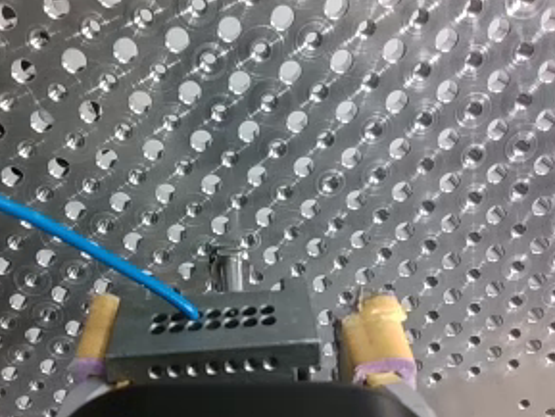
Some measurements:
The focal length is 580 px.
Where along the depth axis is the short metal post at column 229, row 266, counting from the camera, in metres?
0.251
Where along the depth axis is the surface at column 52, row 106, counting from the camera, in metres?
0.220
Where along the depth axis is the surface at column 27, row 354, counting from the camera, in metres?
0.271
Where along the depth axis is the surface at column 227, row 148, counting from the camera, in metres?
0.234
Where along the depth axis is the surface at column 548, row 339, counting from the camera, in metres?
0.292
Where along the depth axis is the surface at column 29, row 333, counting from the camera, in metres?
0.265
